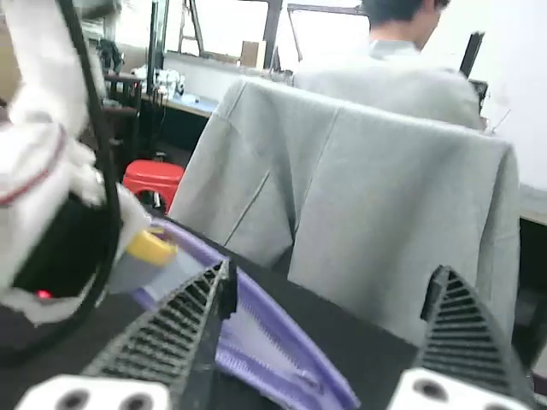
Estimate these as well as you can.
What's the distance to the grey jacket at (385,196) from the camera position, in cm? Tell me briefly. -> Approximately 64.8 centimeters.
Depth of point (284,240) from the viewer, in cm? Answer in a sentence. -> I'd say 78.3 centimeters.
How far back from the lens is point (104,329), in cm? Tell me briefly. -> Close to 36.4 centimeters.
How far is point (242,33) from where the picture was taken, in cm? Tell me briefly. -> Looks like 271.8 centimeters.
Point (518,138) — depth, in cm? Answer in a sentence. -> Point (518,138) sits about 184.8 centimeters away.
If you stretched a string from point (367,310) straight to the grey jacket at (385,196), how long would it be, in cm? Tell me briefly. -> Around 22.6 centimeters, point to point.
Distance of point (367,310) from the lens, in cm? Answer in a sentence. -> Point (367,310) sits about 72.6 centimeters away.
